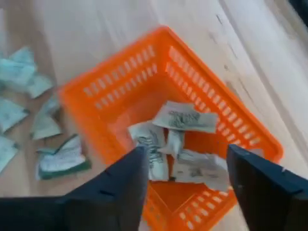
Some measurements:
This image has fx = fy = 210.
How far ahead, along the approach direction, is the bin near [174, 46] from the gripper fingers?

0.113 m

